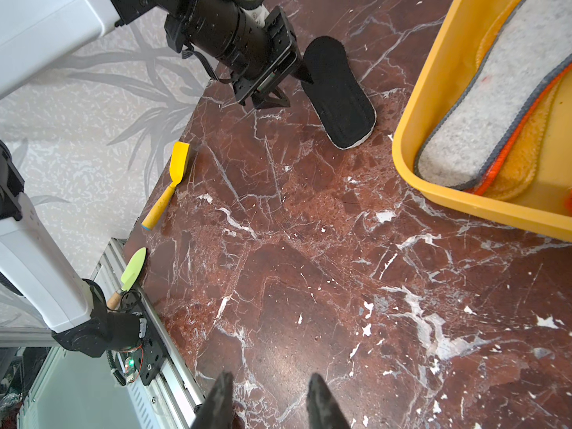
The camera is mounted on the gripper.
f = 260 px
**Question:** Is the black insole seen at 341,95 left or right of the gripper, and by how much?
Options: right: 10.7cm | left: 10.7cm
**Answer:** right: 10.7cm

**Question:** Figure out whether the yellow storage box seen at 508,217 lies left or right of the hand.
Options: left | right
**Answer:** right

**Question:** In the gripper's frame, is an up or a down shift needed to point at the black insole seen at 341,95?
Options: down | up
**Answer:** up

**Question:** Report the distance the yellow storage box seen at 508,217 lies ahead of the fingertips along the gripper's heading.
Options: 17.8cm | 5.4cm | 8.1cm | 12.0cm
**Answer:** 12.0cm

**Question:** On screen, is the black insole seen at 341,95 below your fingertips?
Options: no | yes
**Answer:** no

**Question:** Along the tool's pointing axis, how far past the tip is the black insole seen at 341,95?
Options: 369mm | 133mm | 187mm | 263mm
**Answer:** 369mm

